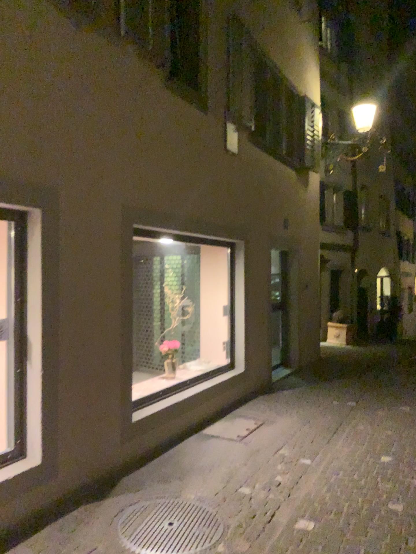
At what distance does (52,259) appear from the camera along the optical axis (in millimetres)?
3180

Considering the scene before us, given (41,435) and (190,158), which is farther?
(190,158)

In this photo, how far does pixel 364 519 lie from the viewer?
3.07 m

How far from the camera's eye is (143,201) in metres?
4.15

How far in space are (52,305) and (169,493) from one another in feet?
5.40

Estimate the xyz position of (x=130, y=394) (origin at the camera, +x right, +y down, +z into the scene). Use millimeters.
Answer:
(-680, 1084, 4090)

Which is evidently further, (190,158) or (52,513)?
(190,158)

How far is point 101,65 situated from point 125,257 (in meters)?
1.52

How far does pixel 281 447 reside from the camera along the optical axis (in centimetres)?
439

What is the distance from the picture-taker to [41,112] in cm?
310

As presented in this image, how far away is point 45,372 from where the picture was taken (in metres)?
3.11

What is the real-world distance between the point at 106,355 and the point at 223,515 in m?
1.45

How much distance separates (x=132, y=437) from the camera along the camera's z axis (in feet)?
13.0

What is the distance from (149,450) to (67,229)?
7.09 ft

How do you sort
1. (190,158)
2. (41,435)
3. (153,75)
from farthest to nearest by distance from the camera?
(190,158), (153,75), (41,435)

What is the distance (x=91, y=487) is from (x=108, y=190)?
2267 millimetres

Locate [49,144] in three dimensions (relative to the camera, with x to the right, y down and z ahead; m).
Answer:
(-1.07, -0.86, 3.17)

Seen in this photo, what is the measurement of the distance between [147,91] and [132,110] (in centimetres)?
34

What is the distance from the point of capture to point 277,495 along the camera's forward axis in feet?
11.2

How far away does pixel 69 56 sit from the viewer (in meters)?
3.32

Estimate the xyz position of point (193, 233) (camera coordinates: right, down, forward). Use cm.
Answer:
(-15, -40, 493)

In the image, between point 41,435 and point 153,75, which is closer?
point 41,435

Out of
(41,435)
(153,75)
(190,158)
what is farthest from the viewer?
(190,158)
